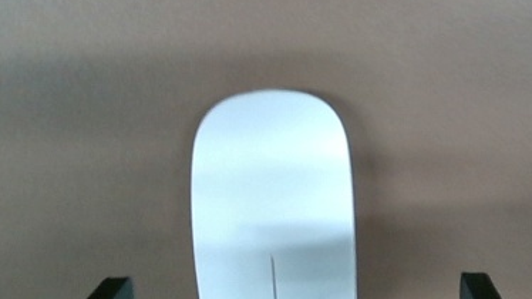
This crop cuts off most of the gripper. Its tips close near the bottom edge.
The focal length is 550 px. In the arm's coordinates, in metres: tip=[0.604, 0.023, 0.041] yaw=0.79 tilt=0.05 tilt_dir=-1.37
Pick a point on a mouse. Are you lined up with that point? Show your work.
Mouse: at (270, 228)
Where the gripper would land: (308, 237)
Gap right in the picture ≈ -0.014 m
Gap up in the picture ≈ 0.003 m
Picture right, in the arm's axes = (cos(yaw), sin(yaw)) = (cos(0.79), sin(0.79)) = (0.704, 0.710)
Picture up, in the arm's axes = (-sin(yaw), cos(yaw)) = (-0.710, 0.704)
Move = gap right × picture right + gap up × picture up = -0.014 × (0.704, 0.710) + 0.003 × (-0.710, 0.704) = (-0.012, -0.008) m
New position = tip + move = (0.604, 0.023) + (-0.012, -0.008) = (0.592, 0.015) m
Distance to move = √((-0.012)² + (-0.008)²) = 0.014 m
Lined up (within 0.02 m)? 0.014 < 0.02, so yes
